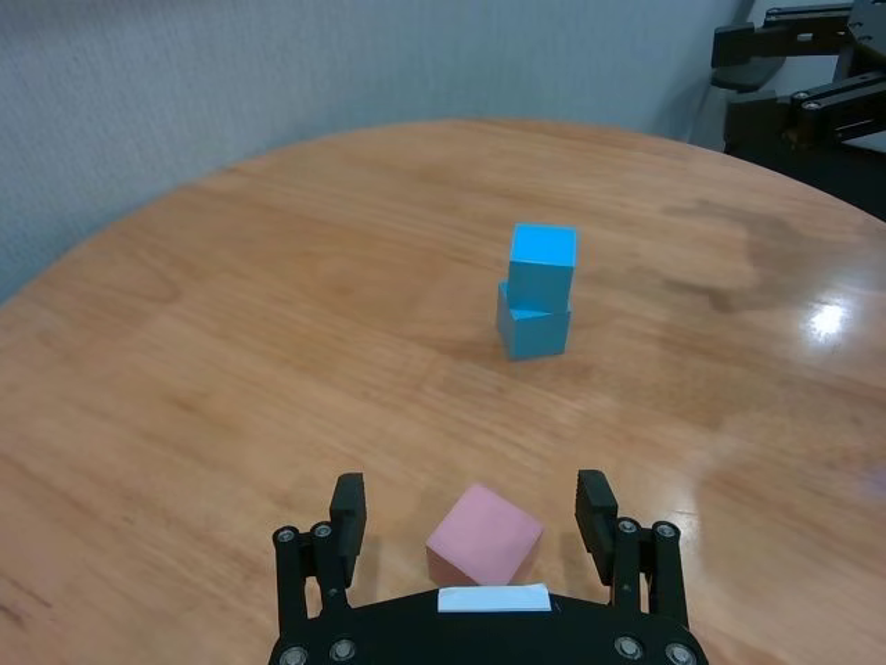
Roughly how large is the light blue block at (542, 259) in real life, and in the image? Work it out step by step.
Physical size ≈ 4.2 cm
Edge pixels: (537, 311), (546, 226)
Apparent size = sqrt((546 - 537)^2 + (311 - 226)^2) = 85 px
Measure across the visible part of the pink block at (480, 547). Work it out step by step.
Physical size ≈ 3.2 cm
Edge pixels: (440, 522), (522, 574)
Apparent size = sqrt((522 - 440)^2 + (574 - 522)^2) = 97 px
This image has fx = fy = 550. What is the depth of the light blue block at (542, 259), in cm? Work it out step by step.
Distance = focal length * physical size / apparent size = 550 * 4.2 / 85 = 27.2 cm
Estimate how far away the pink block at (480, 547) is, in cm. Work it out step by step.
Distance = focal length * physical size / apparent size = 550 * 3.2 / 97 = 18.1 cm
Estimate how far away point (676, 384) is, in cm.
27.1
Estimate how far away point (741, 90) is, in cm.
97.2
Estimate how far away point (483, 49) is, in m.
0.621
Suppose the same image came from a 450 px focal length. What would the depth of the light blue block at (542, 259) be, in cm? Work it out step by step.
Distance = focal length * physical size / apparent size = 450 * 4.2 / 85 = 22.2 cm
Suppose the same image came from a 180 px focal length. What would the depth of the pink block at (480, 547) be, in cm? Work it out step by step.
Distance = focal length * physical size / apparent size = 180 * 3.2 / 97 = 5.9 cm
